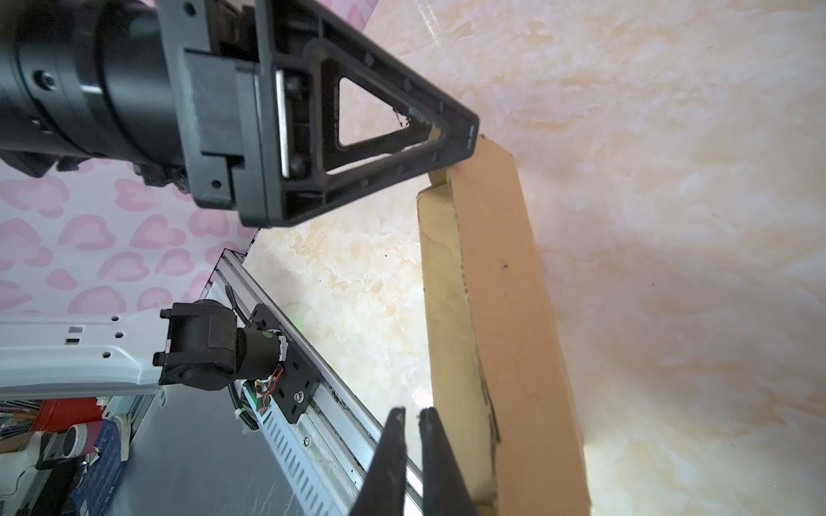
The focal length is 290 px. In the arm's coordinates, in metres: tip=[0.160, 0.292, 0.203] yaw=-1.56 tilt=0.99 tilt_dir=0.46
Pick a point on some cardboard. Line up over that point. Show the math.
Cardboard: at (503, 402)
Spot straight below the gripper: (533, 398)
Error right in the image ≈ 0.023 m, after correcting for the viewing angle (in raw pixels, the point is left of the landing spot)
Error up in the image ≈ 0.006 m
Image right, in the arm's axes = (cos(yaw), sin(yaw)) = (cos(-1.56), sin(-1.56)) = (0.011, -1.000)
Image up, in the arm's axes = (-sin(yaw), cos(yaw)) = (1.000, 0.011)
Move = error right × image right + error up × image up = 0.023 × (0.011, -1.000) + 0.006 × (1.000, 0.011) = (0.006, -0.023) m
Goal = tip + move = (0.160, 0.292) + (0.006, -0.023) = (0.166, 0.269) m
Distance to move = √(0.006² + (-0.023)²) = 0.024 m
Lined up before the move (within 0.02 m)? 0.024 ≥ 0.02, so no
